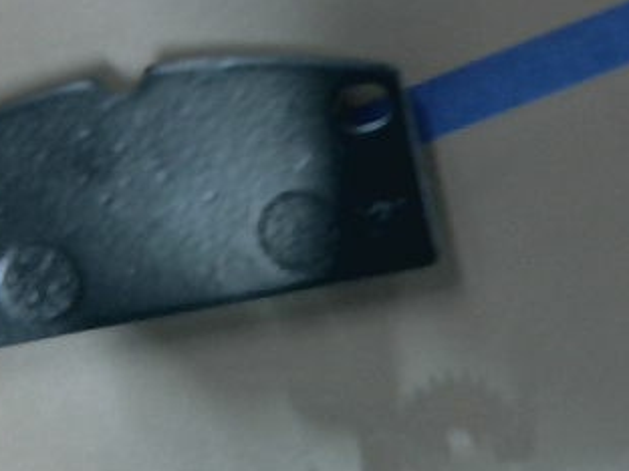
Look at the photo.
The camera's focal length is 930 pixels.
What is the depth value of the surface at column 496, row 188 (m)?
0.16 metres.
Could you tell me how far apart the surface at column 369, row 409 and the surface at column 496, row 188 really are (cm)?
5 centimetres.
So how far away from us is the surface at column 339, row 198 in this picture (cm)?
16 centimetres.
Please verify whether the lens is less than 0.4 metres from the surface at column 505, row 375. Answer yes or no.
Yes.
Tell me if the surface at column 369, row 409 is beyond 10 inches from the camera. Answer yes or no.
No.
